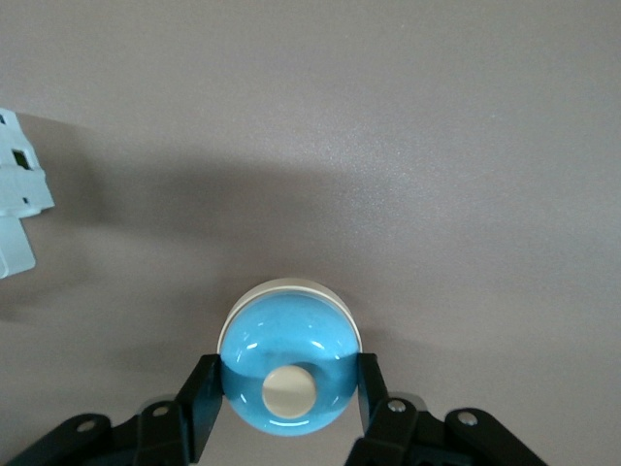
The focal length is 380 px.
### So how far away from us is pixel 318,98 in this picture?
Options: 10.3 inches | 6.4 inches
6.4 inches

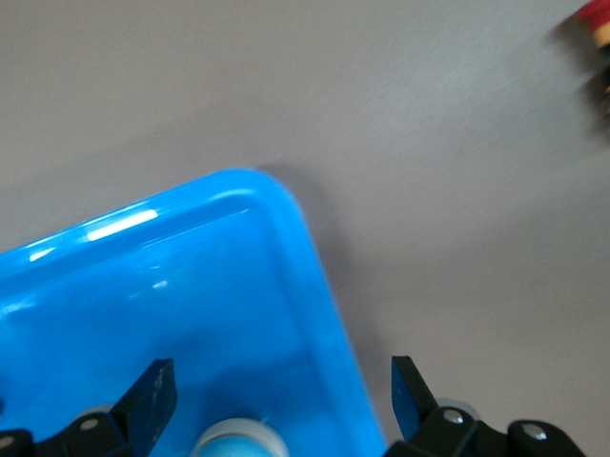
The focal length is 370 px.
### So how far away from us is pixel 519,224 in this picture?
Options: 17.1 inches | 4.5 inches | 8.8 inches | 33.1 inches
8.8 inches

